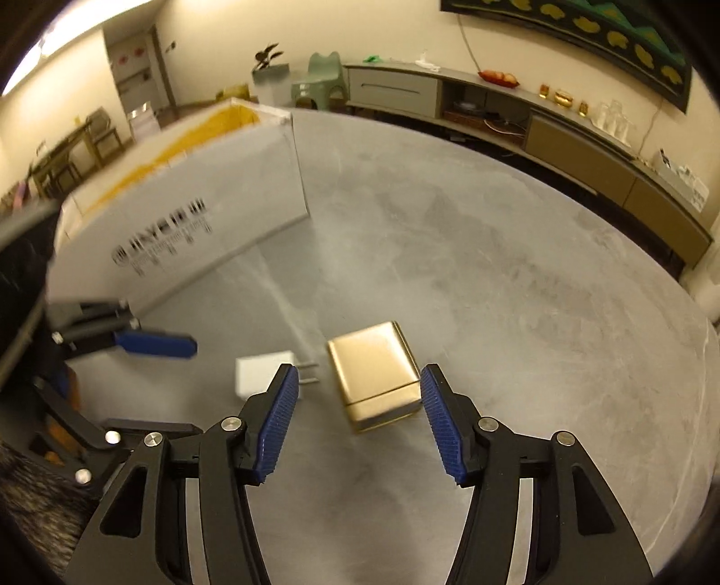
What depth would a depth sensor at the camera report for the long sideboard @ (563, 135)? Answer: Approximately 81.4 cm.
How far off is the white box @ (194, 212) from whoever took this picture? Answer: Close to 21.2 cm.
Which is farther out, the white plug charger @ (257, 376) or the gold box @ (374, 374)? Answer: That would be the white plug charger.
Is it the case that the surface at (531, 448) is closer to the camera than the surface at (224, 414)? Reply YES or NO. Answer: YES
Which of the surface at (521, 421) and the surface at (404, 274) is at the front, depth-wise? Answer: That would be the surface at (521, 421).
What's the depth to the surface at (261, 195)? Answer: Depth: 24.8 cm.
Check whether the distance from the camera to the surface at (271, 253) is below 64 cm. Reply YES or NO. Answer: YES
